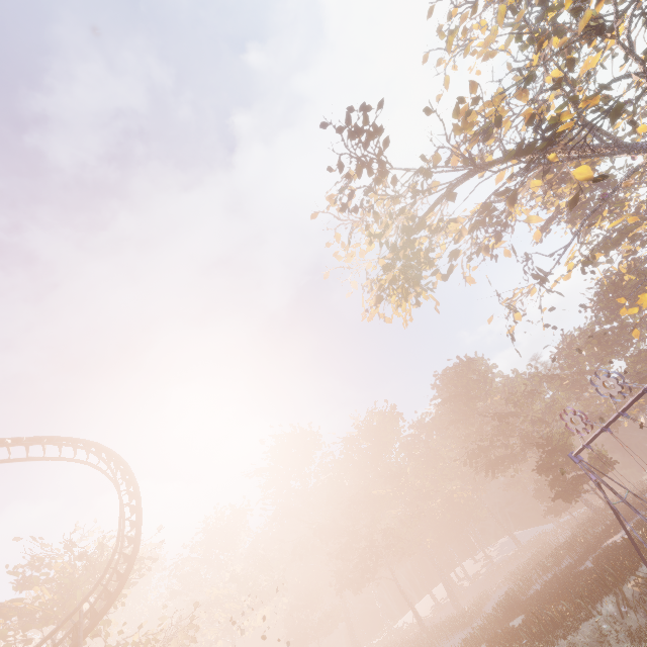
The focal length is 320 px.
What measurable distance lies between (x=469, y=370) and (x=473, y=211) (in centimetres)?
3334

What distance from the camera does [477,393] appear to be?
53375 millimetres

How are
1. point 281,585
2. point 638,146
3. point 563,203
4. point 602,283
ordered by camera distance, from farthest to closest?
point 281,585 > point 563,203 > point 602,283 > point 638,146

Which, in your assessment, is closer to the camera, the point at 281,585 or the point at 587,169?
the point at 587,169

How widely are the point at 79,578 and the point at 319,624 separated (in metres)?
44.0

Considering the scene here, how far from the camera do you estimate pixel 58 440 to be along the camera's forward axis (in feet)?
69.8

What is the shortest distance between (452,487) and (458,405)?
23566mm

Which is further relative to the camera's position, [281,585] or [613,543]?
[281,585]

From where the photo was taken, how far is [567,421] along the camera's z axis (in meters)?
13.2

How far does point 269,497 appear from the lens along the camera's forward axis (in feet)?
229

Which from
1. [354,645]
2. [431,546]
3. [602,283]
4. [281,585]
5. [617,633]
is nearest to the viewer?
[617,633]

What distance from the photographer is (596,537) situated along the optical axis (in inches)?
1250

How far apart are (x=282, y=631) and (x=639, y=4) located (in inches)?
4071

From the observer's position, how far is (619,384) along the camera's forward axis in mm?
10930

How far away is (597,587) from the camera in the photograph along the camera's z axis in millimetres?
17953

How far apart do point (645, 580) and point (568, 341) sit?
4613cm

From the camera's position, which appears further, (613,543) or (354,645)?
(354,645)

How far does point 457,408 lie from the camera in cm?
5309

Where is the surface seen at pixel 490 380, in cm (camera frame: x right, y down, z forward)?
(2662, 909, 5147)

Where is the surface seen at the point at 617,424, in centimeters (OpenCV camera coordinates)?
(4414, 1512, 4862)

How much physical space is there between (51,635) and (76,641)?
142 centimetres

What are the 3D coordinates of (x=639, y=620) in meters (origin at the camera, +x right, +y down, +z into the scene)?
(14.66, 13.77, 15.02)

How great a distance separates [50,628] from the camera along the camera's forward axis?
220ft
